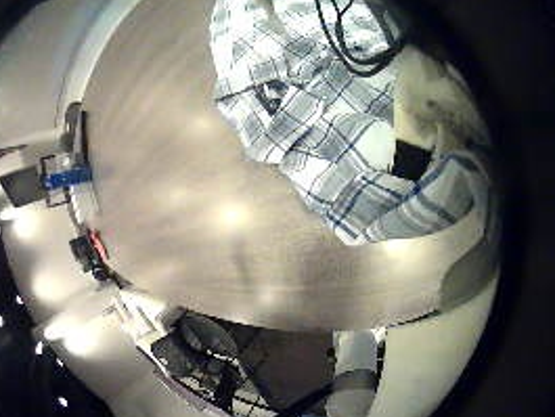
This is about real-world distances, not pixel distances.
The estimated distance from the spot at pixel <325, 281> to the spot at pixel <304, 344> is 166 centimeters.
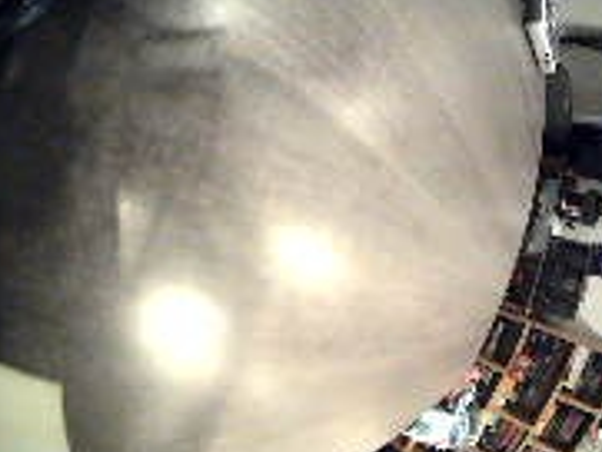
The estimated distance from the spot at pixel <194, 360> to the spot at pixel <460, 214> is 22 centimeters.
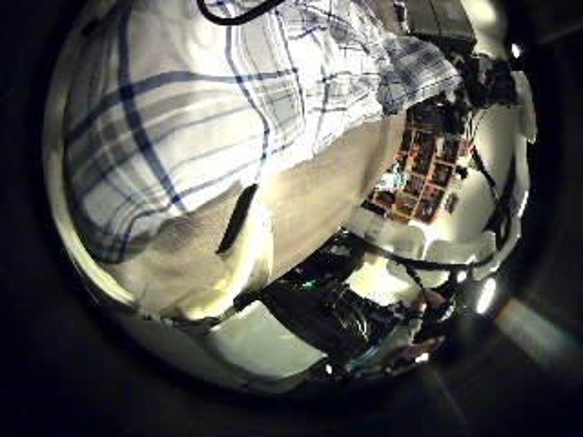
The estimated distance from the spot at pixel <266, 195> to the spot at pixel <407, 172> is 249 centimeters.
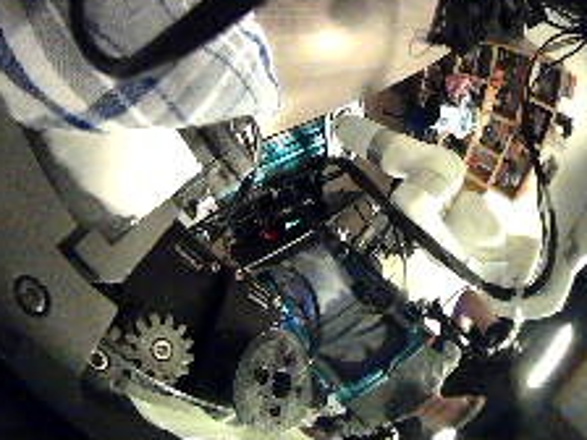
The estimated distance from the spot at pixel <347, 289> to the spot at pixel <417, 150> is 58 centimeters.
